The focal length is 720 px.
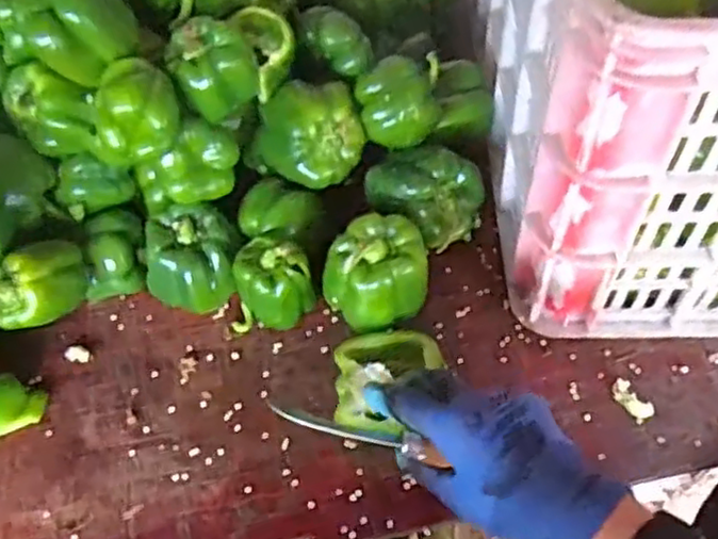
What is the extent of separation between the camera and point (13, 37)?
1.777ft

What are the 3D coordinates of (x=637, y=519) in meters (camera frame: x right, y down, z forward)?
(0.154, 0.138, 0.399)

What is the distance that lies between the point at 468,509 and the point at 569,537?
6.0 cm

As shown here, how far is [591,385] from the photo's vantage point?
21.68 inches

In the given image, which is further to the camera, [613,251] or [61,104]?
[61,104]

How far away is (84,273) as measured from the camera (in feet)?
1.85

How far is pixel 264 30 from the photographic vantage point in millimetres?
576

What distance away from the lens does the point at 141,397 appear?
56.5 cm

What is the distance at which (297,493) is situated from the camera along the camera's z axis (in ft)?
1.69

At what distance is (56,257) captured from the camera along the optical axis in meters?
0.55

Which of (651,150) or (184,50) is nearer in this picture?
(651,150)

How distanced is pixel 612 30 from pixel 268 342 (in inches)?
13.84

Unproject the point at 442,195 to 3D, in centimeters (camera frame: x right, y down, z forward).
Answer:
(6.8, -6.0, 59.0)

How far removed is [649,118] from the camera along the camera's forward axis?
0.40 m

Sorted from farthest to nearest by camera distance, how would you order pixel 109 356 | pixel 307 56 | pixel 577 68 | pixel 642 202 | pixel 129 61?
pixel 307 56 > pixel 109 356 > pixel 129 61 > pixel 642 202 > pixel 577 68

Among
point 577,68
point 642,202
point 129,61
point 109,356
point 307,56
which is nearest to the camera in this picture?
point 577,68

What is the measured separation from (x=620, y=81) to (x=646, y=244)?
148 millimetres

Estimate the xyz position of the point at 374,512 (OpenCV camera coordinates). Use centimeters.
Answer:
(1.1, 17.0, 50.6)

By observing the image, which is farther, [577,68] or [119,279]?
[119,279]

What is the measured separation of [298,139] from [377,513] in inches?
11.31

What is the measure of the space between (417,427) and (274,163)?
0.26 metres

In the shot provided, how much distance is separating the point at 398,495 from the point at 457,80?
14.35 inches

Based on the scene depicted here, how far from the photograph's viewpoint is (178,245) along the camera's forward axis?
0.57m
